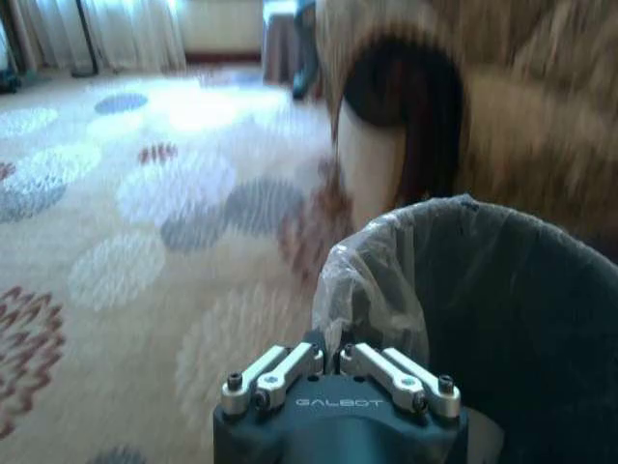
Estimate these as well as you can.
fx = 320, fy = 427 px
distance camera the surface at (26, 421)
A rough figure will do. Don't use digits. -> Seven hundred fifty-six millimetres.
what depth is the patterned carpet at (145, 241) at
A rough figure will do. Don't use digits. -> One thousand two hundred five millimetres.
Range to the surface at (210, 330)? A rough figure will do. Don't use digits. -> Nine hundred forty-nine millimetres.
Pick the nearer of the surface at (110, 189) and the surface at (372, 95). -> The surface at (372, 95).
Compute the depth of the surface at (381, 129) in camera coordinates. A rough figure will do. Don't use digits. -> Seven hundred eighty millimetres.
Can you tell how far the surface at (21, 351) is from the camera? A rough figure will do. Don't use digits. -> Eight hundred eighty-two millimetres.
The surface at (252, 159) — depth? A rough figure will do. Don't use digits. -> One thousand six hundred fifty-nine millimetres.
